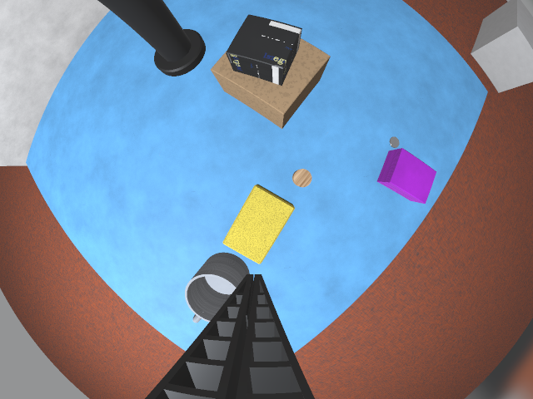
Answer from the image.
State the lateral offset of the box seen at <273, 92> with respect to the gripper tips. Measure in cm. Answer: Roughly 1.5 cm right for the box seen at <273, 92>.
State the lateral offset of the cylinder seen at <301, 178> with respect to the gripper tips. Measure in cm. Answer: Roughly 5.4 cm right for the cylinder seen at <301, 178>.
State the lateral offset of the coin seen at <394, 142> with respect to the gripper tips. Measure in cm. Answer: Roughly 20.8 cm right for the coin seen at <394, 142>.
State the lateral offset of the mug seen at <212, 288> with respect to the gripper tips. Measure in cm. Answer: Roughly 8.2 cm left for the mug seen at <212, 288>.
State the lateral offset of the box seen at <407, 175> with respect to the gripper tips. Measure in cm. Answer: Roughly 20.3 cm right for the box seen at <407, 175>.
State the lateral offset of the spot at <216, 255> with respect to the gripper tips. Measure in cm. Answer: Roughly 6.8 cm left for the spot at <216, 255>.
